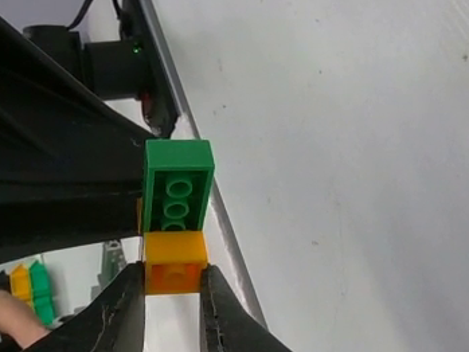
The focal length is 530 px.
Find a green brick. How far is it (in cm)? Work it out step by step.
Position in the image: (179, 165)
Endpoints: (144, 186), (210, 186)
Apparent size = 210 - 144 = 66 px
Actual size ≈ 1.6 cm
Depth = focal length · actual size / apparent size = 530 · 1.6 / 66 = 12.8 cm
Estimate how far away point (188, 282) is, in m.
0.12
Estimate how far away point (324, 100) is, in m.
0.27
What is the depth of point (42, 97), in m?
0.16
